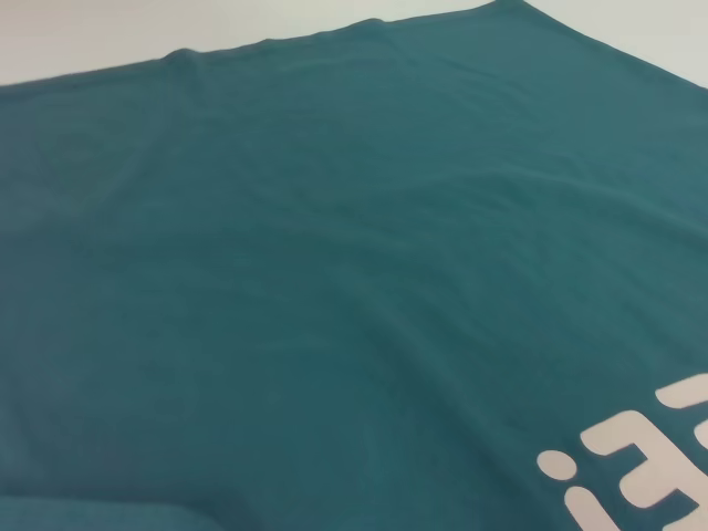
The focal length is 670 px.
Determine whether the surface at <498, 83> or the surface at <574, 196> is closer to the camera.
=> The surface at <574, 196>.
Compute the depth of the surface at <538, 55> in camera coordinates.
=> 571 mm.
Give the 3D distance separating the surface at <498, 83> and the surface at <146, 476>.
=> 407 mm.
Of the surface at <146, 476> and the surface at <397, 230>, which one is farther from the camera?
=> The surface at <397, 230>.
What is the distance between the camera and the surface at <500, 425>?
=> 258 mm.
Estimate the distance between the camera and the surface at <366, 383>.
=> 276 mm.
I'm wondering how far the surface at <366, 383> is from the surface at <538, 55>.
=> 403 mm.
